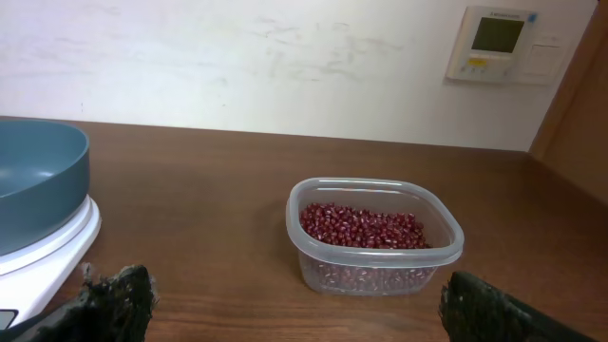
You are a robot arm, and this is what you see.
Input: How wide does the bowl located at (353, 271) measure? Reply in plain English.
Output: For the bowl located at (353, 271), the width is 154mm.
Input: The white scale located at (36, 267) is how far from the bowl located at (353, 271)? Reply in plain English.
Output: The segment joining the bowl located at (353, 271) and the white scale located at (36, 267) has a length of 274mm.
